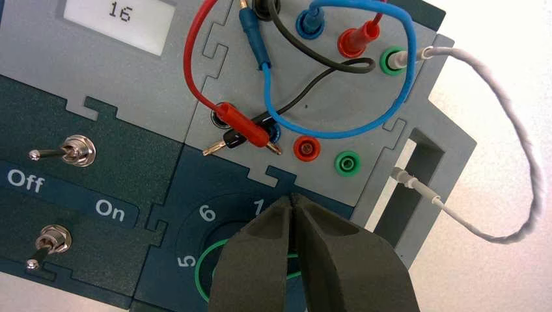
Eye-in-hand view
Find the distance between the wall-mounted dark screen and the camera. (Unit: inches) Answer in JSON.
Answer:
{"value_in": null}
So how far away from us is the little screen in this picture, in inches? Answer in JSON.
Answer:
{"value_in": 5.3}
